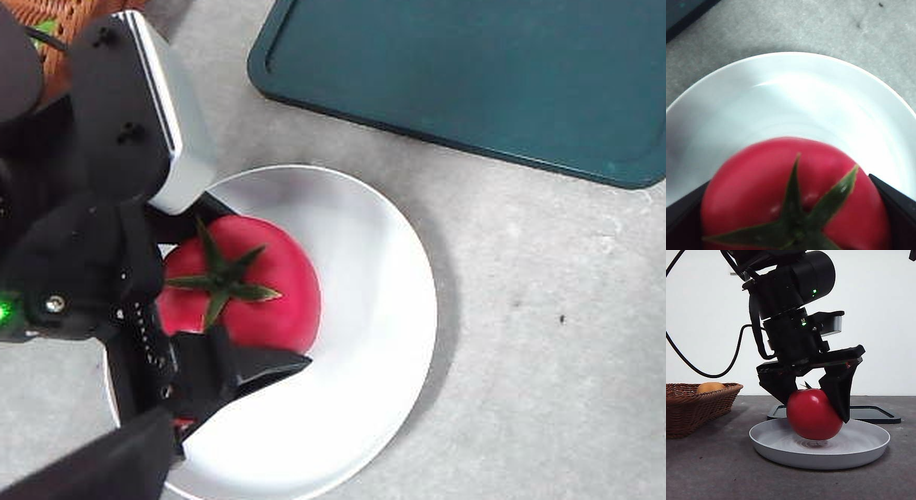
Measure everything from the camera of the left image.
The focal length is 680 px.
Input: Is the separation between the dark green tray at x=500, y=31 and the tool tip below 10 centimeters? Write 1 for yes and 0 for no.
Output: 0
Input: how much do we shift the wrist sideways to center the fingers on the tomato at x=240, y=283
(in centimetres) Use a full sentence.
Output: The left/right gap between the gripper fingers and the tomato at x=240, y=283 measures 7.8 centimeters left.
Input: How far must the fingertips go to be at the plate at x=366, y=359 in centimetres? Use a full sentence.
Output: The plate at x=366, y=359 sits 23.8 centimeters from the gripper's fingertips.
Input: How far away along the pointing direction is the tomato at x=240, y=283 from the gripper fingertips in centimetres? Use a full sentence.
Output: Only counting the approach direction, the tomato at x=240, y=283 is forward of the fingertip plane by 16.2 centimeters.
